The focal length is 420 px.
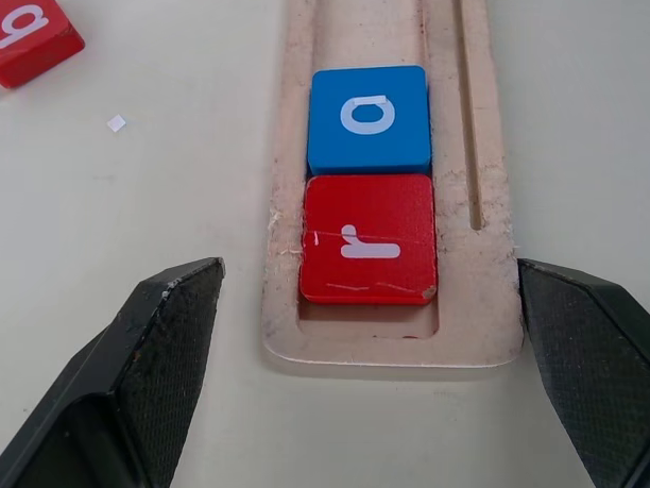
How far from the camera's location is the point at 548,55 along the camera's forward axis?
4.79 inches

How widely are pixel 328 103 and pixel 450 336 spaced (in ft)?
0.220

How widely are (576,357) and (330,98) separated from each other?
0.083 meters

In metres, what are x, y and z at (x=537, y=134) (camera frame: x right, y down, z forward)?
(0.059, -0.030, 0.114)

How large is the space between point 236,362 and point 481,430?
0.192ft

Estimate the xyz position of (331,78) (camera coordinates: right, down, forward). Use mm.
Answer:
(2, -45, 114)

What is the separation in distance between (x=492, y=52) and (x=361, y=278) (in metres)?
0.082

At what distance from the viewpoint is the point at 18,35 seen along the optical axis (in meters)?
0.138

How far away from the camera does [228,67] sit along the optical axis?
132 mm

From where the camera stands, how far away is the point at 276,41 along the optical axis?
13.3 centimetres

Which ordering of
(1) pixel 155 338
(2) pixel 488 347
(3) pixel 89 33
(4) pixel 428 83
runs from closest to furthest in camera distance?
(1) pixel 155 338, (2) pixel 488 347, (4) pixel 428 83, (3) pixel 89 33

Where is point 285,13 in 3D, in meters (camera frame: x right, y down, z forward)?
(-0.013, -0.075, 0.135)

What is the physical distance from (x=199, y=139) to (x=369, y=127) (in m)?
0.052

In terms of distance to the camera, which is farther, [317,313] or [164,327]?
[317,313]

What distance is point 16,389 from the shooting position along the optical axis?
105 mm

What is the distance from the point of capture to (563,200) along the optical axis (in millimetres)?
107

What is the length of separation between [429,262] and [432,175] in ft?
0.082

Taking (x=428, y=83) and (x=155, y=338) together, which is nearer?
(x=155, y=338)

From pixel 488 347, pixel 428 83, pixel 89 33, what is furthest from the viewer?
pixel 89 33

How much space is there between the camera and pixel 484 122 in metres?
0.111

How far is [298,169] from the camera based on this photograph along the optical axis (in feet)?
0.364

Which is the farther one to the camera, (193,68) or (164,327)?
(193,68)

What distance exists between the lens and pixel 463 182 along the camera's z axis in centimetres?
10.6
